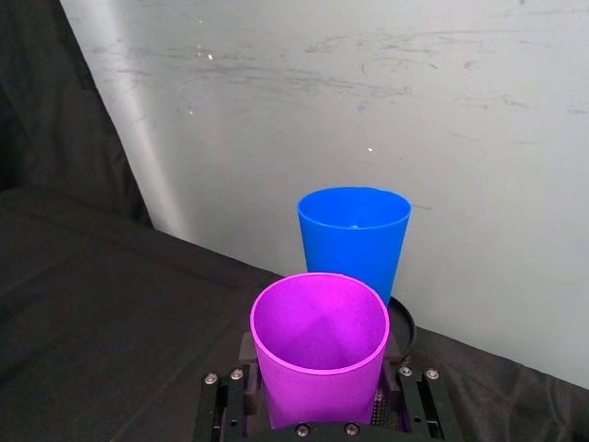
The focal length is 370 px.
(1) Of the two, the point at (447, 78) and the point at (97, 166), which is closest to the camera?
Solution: point at (447, 78)
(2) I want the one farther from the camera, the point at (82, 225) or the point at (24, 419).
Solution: point at (82, 225)
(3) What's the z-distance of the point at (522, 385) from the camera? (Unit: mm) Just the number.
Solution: 298
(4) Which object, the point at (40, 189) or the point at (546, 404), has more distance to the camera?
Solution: point at (40, 189)
